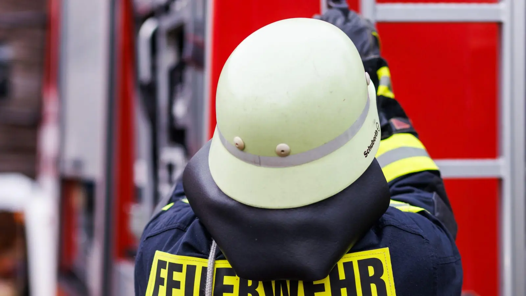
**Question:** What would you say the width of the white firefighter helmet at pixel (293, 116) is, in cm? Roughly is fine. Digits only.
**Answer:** 24

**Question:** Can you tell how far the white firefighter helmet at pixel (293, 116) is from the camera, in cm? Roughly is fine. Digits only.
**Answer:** 98

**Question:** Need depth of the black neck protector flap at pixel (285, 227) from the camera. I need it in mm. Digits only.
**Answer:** 991

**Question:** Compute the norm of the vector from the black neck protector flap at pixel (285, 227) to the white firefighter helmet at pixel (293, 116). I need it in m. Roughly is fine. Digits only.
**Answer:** 0.15

